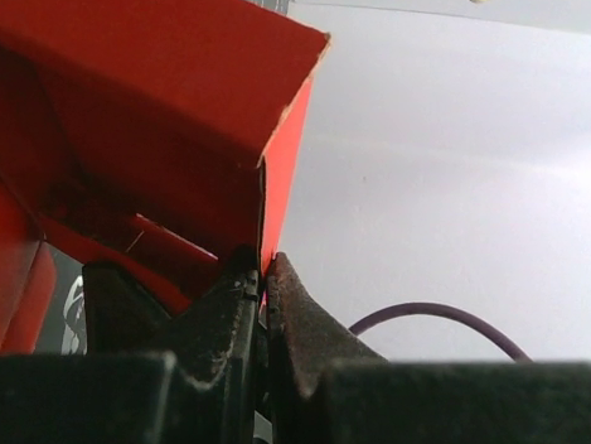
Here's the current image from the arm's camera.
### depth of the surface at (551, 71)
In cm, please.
It's 84.4cm away.

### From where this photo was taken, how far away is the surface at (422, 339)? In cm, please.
Its depth is about 77.7cm.

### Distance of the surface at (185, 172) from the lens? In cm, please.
Depth: 14.2cm.

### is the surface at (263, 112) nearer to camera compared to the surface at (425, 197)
yes

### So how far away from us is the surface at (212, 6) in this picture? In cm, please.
It's about 8.5cm away.

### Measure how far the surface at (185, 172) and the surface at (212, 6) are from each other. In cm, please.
Around 6.3cm.

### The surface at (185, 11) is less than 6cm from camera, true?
no

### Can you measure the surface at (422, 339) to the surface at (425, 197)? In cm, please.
They're about 20.4cm apart.

